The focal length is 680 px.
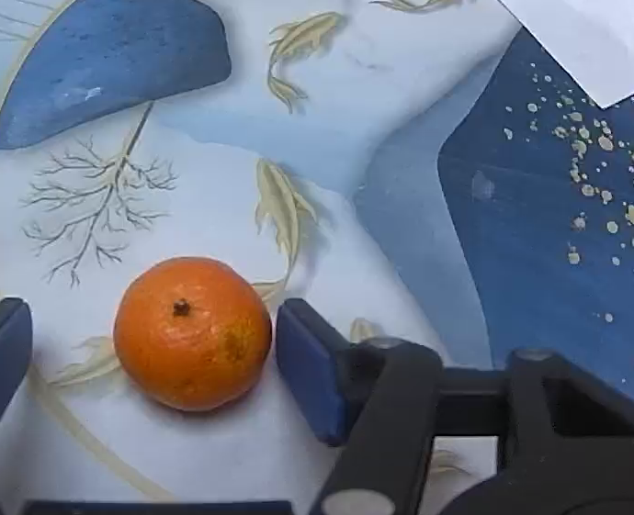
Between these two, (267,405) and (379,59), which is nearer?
(267,405)

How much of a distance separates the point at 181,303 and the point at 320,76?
0.107m

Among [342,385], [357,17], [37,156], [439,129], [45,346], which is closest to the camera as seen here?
[342,385]

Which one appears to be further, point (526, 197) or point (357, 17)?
point (357, 17)

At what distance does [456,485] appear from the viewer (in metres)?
0.165

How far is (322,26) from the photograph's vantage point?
23.7cm

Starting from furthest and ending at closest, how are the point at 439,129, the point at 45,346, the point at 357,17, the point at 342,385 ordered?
the point at 357,17 → the point at 439,129 → the point at 45,346 → the point at 342,385

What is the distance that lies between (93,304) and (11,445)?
45 mm

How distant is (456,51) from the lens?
23.8 centimetres

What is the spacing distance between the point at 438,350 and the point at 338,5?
5.24 inches

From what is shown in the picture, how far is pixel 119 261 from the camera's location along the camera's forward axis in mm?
185

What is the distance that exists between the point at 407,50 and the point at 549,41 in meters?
0.060

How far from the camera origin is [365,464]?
0.073 metres

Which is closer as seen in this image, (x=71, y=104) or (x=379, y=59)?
(x=71, y=104)

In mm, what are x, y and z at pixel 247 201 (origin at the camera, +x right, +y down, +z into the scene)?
(-20, -16, 199)

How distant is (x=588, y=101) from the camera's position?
0.235 meters

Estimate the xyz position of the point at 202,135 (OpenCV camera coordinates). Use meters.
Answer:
(-0.035, -0.038, 0.208)

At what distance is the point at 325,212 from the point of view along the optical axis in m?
0.200

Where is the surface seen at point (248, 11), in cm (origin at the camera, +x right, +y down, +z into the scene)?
(-2.3, -8.9, 23.6)

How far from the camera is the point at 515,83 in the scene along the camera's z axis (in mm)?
234

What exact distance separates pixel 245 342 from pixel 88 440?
0.049 m

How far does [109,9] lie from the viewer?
0.231 m

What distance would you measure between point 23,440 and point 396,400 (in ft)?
0.363
